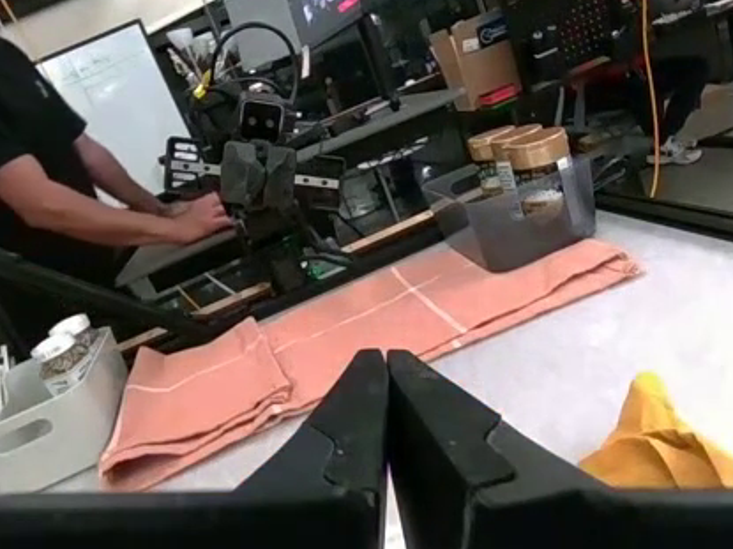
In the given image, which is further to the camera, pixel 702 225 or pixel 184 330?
pixel 184 330

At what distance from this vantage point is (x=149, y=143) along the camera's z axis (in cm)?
330.0

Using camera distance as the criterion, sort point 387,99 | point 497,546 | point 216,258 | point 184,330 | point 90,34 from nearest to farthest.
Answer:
1. point 497,546
2. point 184,330
3. point 216,258
4. point 387,99
5. point 90,34

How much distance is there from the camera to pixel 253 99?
0.593 m

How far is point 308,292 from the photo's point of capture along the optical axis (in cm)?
75.9

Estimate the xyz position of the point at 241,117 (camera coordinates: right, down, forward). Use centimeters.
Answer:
(-13.3, -16.6, 60.1)

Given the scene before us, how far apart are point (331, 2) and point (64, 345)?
3.095 ft

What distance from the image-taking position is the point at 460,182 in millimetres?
725

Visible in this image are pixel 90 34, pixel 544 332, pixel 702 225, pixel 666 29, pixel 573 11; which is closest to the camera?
pixel 544 332

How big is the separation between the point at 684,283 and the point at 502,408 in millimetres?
192

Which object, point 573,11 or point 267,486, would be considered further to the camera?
point 573,11

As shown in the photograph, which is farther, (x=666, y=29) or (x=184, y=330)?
(x=666, y=29)

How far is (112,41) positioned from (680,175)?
3.283 m

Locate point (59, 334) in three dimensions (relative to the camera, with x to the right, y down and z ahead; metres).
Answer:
(-0.345, 0.067, 0.623)

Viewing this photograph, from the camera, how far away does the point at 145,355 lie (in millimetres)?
674

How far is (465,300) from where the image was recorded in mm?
574

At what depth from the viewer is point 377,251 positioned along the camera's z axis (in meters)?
0.824

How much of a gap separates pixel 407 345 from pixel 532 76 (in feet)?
7.510

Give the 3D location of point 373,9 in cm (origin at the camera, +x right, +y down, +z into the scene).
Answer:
(1.2, -51.8, 112.5)

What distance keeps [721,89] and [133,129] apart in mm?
4065

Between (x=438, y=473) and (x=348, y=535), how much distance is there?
0.036 metres

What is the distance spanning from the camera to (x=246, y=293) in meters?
0.814

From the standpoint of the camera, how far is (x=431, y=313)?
0.577m
